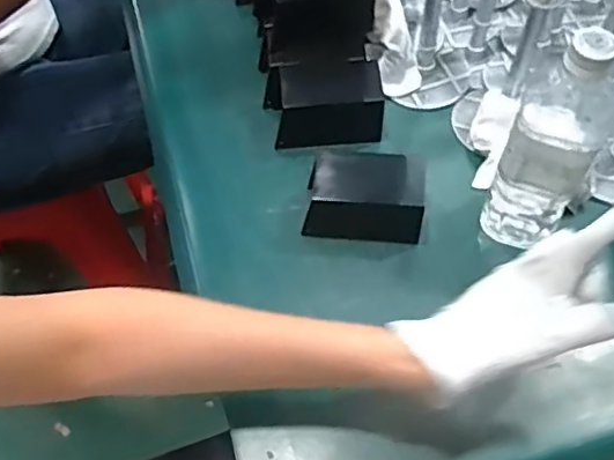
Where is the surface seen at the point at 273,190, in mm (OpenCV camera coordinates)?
(-32, -37, 612)

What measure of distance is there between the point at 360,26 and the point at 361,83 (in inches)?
2.34

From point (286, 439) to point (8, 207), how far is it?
0.60 m

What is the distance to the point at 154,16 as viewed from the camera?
0.81m

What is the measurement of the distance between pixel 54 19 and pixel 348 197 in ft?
1.86

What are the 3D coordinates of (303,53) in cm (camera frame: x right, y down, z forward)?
(-0.4, -16.8, 62.8)

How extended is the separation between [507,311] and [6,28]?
2.255 feet

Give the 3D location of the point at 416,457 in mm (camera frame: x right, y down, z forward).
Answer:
(80, 167, 463)

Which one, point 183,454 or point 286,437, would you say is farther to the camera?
point 183,454

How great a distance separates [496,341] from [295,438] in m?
0.17

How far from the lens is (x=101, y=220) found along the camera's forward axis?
1.05 m

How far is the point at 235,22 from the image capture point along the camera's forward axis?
756 millimetres

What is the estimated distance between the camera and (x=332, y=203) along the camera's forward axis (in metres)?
0.54

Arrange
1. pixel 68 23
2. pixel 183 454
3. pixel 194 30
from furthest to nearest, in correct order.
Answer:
pixel 68 23 → pixel 194 30 → pixel 183 454

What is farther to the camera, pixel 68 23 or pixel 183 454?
pixel 68 23

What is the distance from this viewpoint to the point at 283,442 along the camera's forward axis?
18.88 inches

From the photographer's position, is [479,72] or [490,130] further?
[479,72]

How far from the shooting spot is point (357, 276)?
55.7 cm

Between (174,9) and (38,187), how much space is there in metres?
0.29

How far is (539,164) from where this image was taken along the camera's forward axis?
475mm

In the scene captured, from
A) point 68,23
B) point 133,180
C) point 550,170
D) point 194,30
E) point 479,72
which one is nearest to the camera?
point 550,170

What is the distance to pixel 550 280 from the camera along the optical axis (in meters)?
0.42

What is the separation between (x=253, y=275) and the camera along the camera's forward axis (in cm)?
59.3
